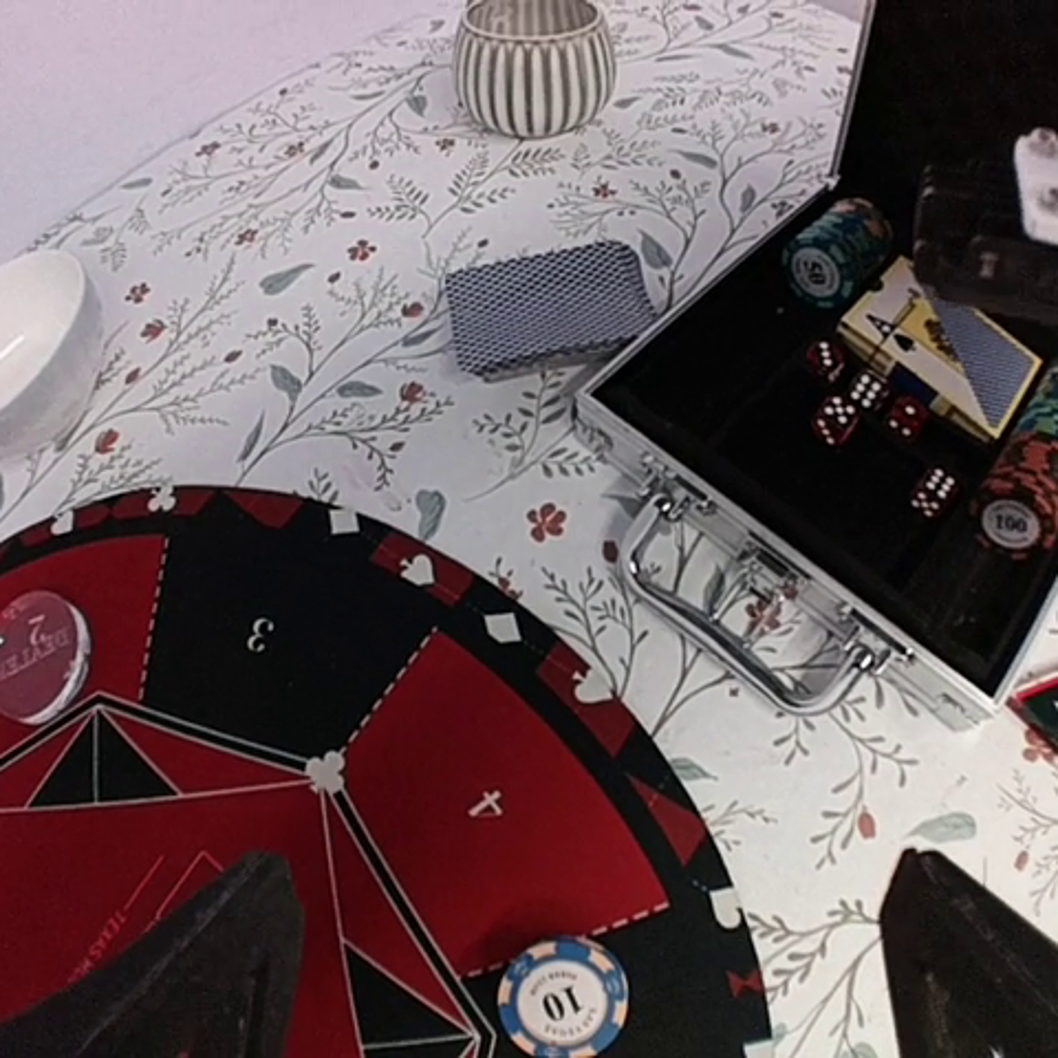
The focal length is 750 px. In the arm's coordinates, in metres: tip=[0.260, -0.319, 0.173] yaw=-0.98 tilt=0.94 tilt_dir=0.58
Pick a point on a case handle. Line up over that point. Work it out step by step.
Case handle: at (710, 633)
Going straight down, the gripper lands at: (582, 896)
Error right in the picture ≈ 0.047 m
Error up in the picture ≈ 0.096 m
Picture right, in the arm's axes = (cos(yaw), sin(yaw)) = (cos(-0.98), sin(-0.98)) = (0.557, -0.830)
Picture up, in the arm's axes = (-sin(yaw), cos(yaw)) = (0.830, 0.557)
Move = error right × picture right + error up × picture up = 0.047 × (0.557, -0.830) + 0.096 × (0.830, 0.557) = (0.106, 0.014) m
Goal = tip + move = (0.260, -0.319) + (0.106, 0.014) = (0.366, -0.305) m
Length of the move = √(0.106² + 0.014²) = 0.107 m
Lined up to begin with (within 0.02 m)? 0.107 ≥ 0.02, so no
